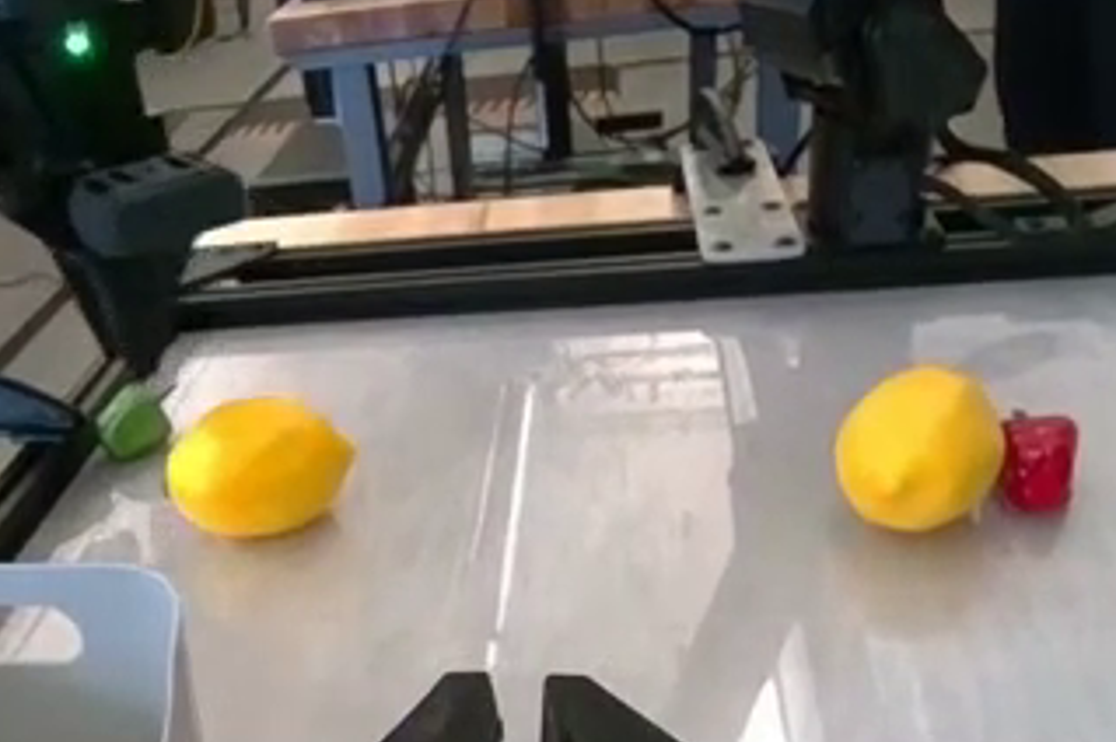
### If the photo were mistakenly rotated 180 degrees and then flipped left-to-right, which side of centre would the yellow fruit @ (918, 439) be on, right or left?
right

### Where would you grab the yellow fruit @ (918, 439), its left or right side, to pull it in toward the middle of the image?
left

